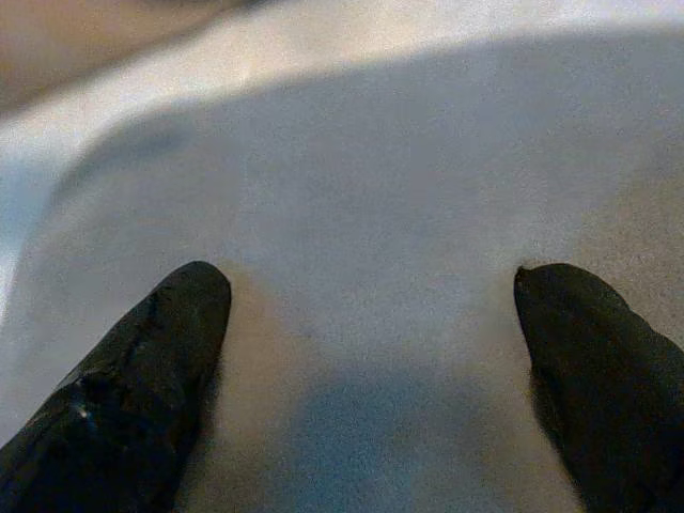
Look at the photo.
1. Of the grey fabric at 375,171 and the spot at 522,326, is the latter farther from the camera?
No.
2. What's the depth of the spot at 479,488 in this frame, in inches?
Approx. 3 inches.
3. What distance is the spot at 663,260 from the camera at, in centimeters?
Approx. 9 centimeters.
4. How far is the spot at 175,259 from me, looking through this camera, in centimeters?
Approx. 12 centimeters.
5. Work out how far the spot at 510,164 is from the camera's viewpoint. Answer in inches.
Approx. 4 inches.
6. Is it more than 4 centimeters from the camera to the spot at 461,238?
Yes.
